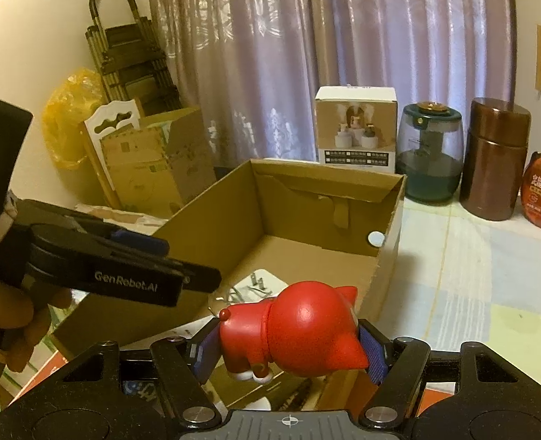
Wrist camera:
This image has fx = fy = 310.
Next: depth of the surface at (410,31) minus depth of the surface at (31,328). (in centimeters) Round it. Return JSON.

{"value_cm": 89}

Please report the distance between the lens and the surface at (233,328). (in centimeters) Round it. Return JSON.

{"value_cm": 12}

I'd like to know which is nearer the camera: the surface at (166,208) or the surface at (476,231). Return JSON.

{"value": "surface at (476,231)"}

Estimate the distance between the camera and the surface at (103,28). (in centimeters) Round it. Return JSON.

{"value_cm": 133}

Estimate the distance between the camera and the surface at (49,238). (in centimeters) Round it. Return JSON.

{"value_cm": 12}

